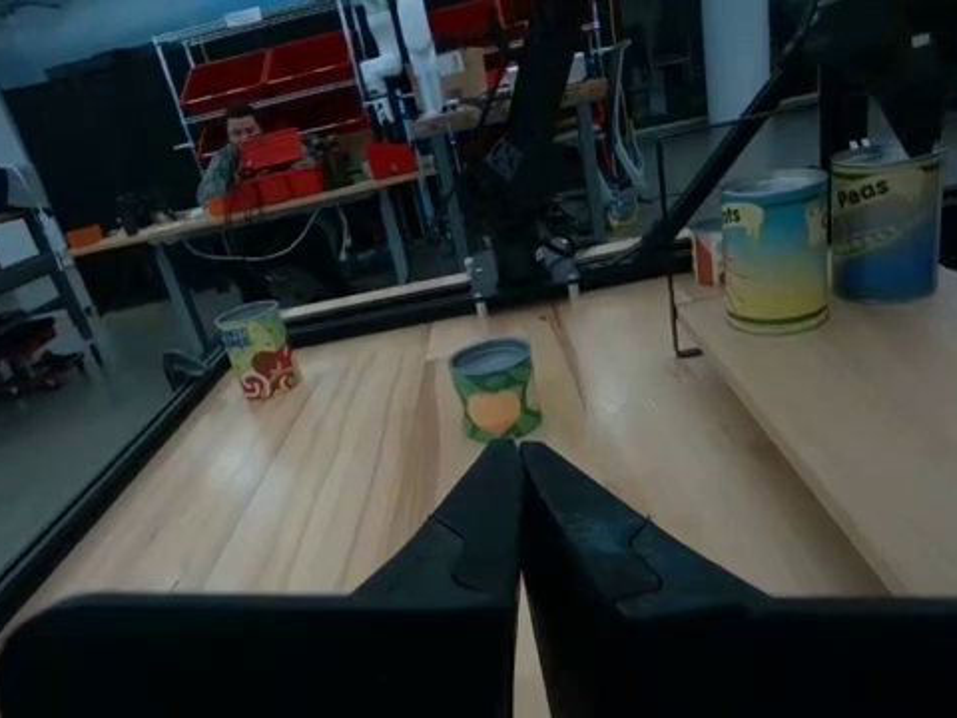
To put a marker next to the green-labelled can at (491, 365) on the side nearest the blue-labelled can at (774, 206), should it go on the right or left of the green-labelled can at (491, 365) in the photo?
Right
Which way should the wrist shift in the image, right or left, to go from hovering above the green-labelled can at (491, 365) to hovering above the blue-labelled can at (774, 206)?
Right
